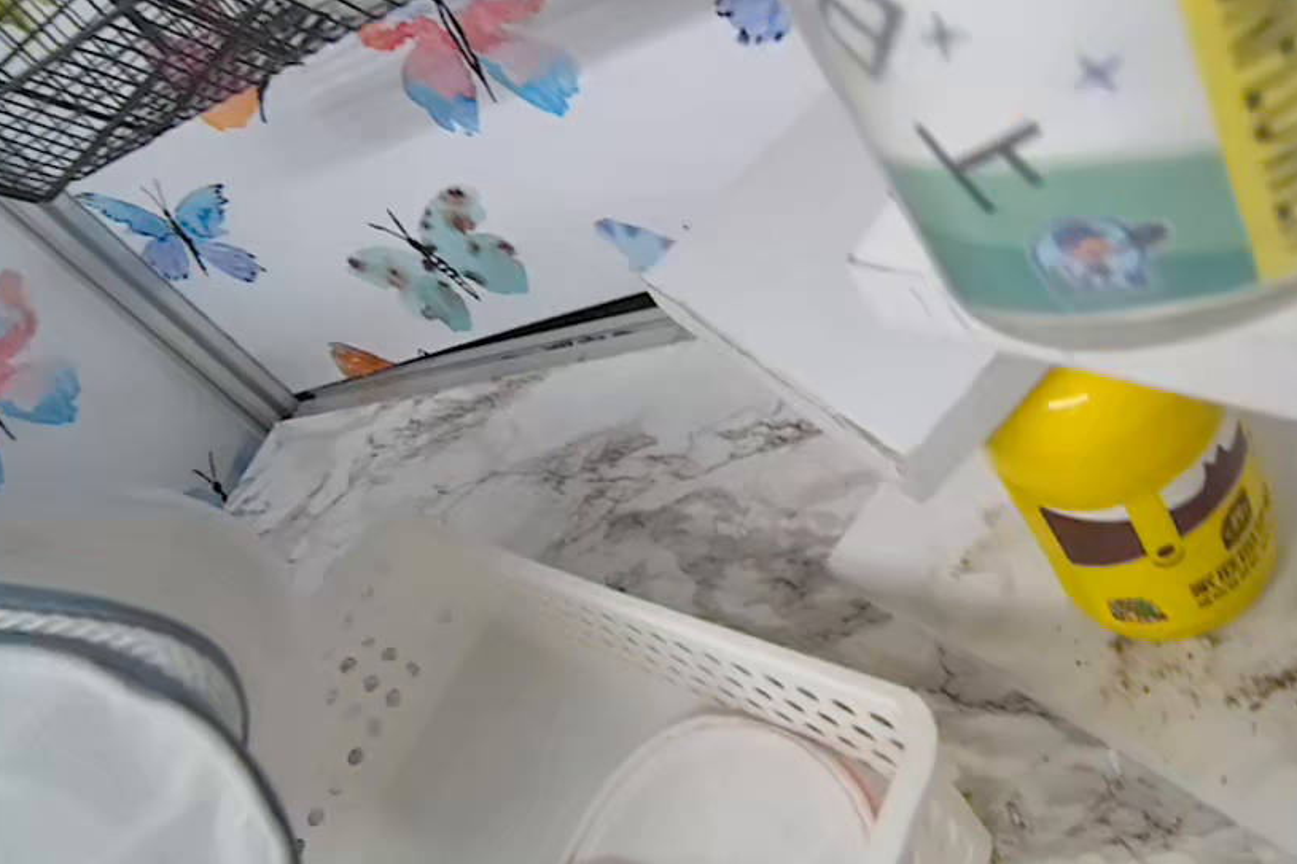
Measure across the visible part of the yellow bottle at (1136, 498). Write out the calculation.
Real size: about 6.4 cm
Edge pixels: (1044, 551), (1246, 437)
Apparent size = sqrt((1246 - 1044)^2 + (551 - 437)^2) = 232 px
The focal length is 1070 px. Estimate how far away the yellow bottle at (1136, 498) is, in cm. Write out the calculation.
Distance = focal length * real size / apparent size = 1070 * 6.4 / 232 = 29.5 cm
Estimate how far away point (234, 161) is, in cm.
72.6
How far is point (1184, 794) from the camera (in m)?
0.334
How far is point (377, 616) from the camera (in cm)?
52.6
